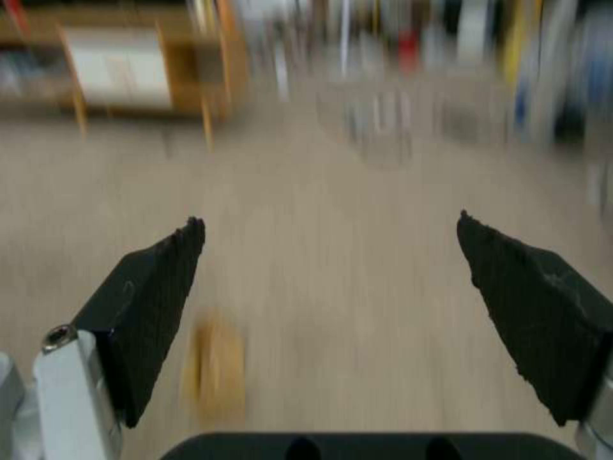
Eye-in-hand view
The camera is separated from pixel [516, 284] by 0.084m.
